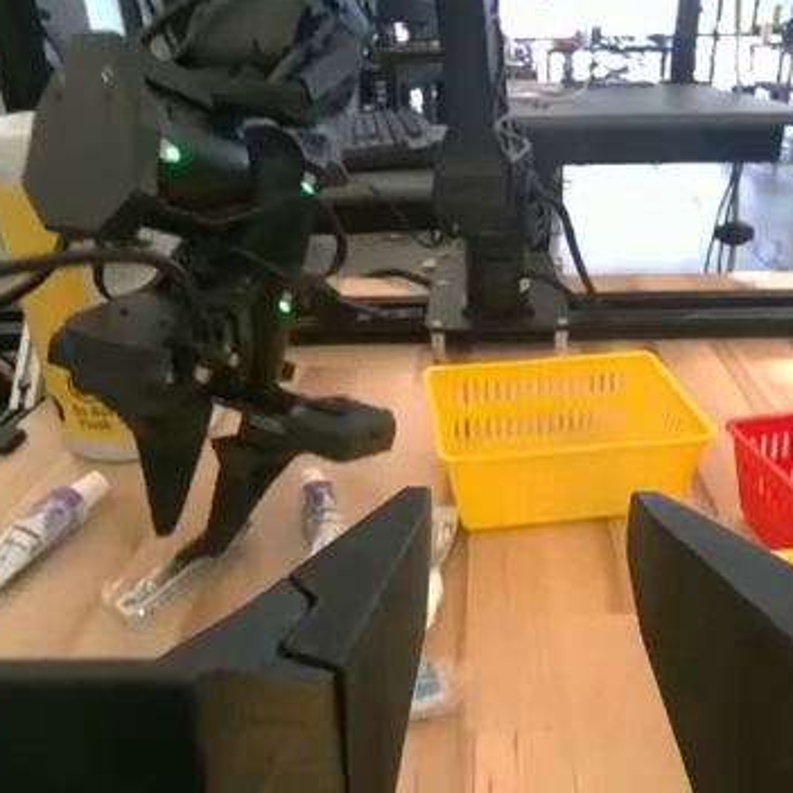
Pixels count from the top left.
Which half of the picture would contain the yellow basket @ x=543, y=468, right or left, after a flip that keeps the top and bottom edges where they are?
left
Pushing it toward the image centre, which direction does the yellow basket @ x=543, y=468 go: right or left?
left
